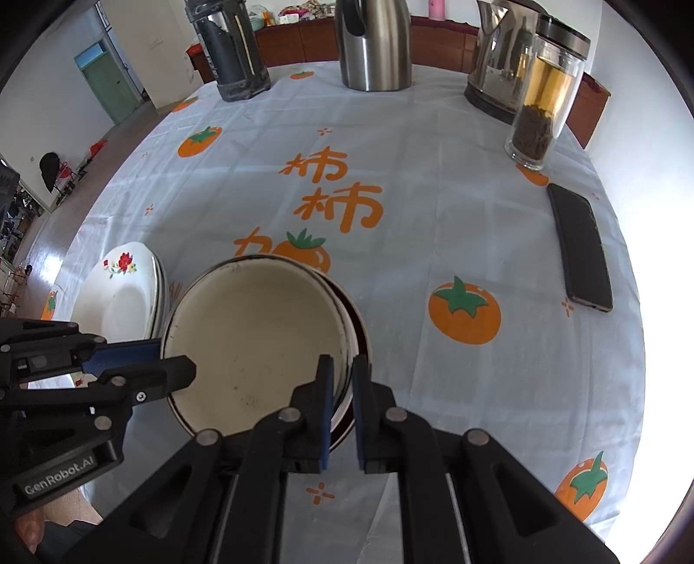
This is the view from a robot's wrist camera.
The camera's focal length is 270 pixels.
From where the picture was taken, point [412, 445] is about 65 millimeters away.
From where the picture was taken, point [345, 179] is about 267 millimeters away.
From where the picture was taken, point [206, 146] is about 347 millimeters away.
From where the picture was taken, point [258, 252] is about 245 millimeters away.
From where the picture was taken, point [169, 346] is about 128 millimeters away.
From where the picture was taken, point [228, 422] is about 132 millimeters away.
